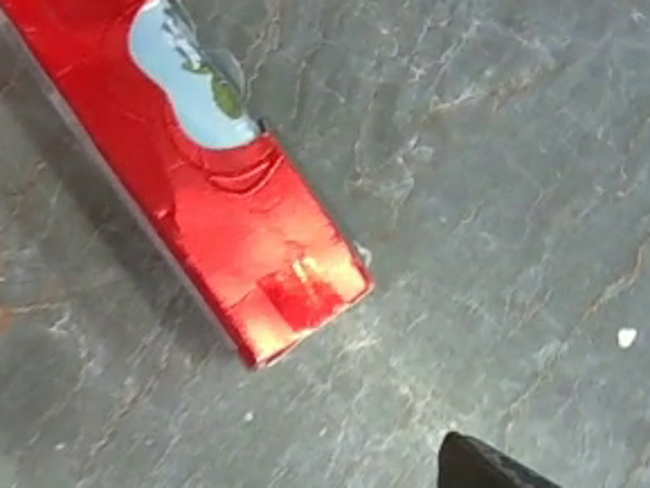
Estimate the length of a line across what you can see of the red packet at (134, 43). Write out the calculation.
Physical span ≈ 4.4 cm
Edges: (57, 101), (182, 9)
Span in pixels = √((182 - 57)² + (101 - 9)²) = 155 px
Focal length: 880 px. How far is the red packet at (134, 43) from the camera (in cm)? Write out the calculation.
Distance = focal length × physical span / span in pixels = 880 × 4.4 / 155 = 25.0 cm
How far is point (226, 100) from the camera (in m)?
0.248
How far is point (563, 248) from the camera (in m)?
0.306
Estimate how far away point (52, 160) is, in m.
0.288
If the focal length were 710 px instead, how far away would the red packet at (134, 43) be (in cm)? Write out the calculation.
Distance = focal length × physical span / span in pixels = 710 × 4.4 / 155 = 20.2 cm
